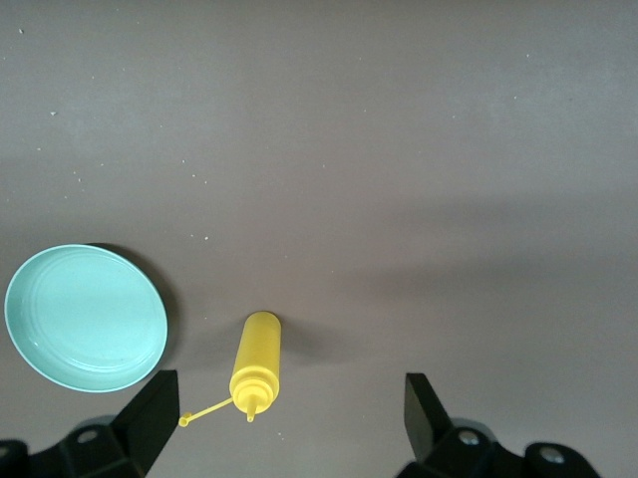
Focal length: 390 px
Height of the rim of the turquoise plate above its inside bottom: 2.2cm
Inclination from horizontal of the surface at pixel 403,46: 0°
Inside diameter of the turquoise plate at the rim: 18.8cm
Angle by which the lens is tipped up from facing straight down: 13°
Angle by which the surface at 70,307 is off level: 2°
